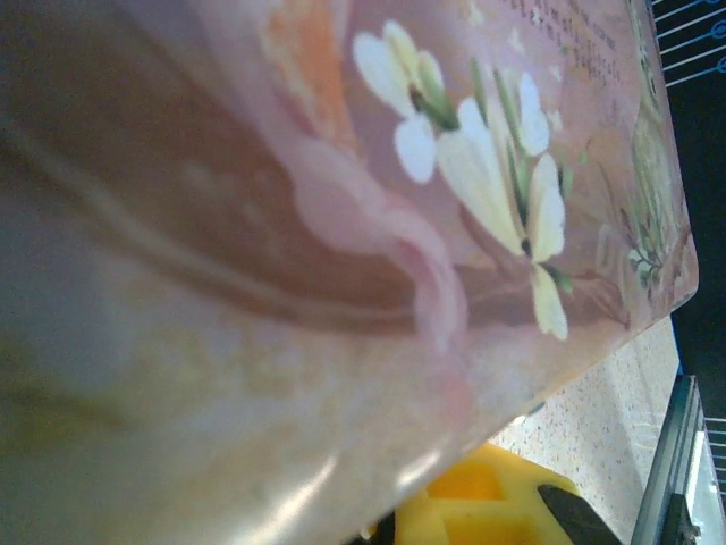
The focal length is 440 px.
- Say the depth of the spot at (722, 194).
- ~50.7 cm.
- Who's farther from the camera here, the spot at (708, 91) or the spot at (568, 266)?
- The spot at (708, 91).
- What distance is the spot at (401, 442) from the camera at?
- ~5.1 cm.
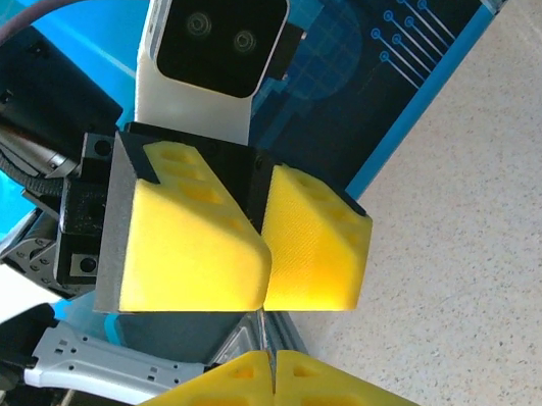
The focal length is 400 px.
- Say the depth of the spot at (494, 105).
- ~56.7 cm.
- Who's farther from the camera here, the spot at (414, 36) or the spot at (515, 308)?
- The spot at (414, 36).
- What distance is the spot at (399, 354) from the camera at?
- ~46.0 cm.
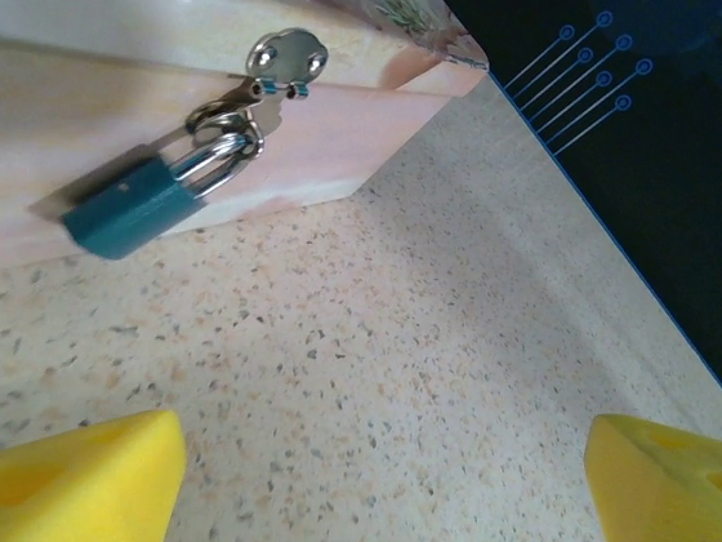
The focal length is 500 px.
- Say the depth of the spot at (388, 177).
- ~27.4 cm.
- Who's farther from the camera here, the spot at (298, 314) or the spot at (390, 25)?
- The spot at (298, 314).
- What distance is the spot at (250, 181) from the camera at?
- ~15.4 cm.
